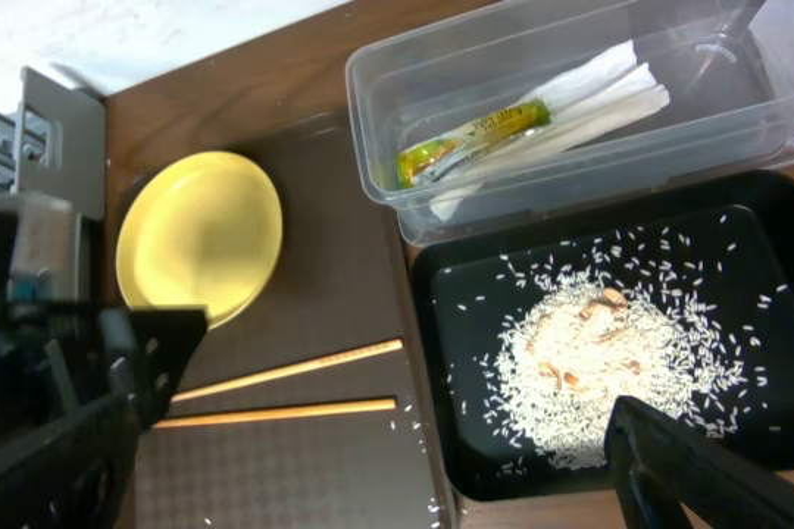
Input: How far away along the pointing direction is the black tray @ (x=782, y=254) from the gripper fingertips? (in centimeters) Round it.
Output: about 24 cm
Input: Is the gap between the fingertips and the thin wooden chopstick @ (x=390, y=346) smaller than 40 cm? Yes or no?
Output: yes
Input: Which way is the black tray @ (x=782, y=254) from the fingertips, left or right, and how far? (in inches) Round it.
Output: 12 in right
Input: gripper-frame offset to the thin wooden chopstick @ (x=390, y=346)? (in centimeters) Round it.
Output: 2 cm right; 16 cm down; 26 cm forward
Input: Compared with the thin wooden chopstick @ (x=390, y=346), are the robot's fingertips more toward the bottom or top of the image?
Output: bottom
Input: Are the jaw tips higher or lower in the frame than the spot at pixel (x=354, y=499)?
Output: higher
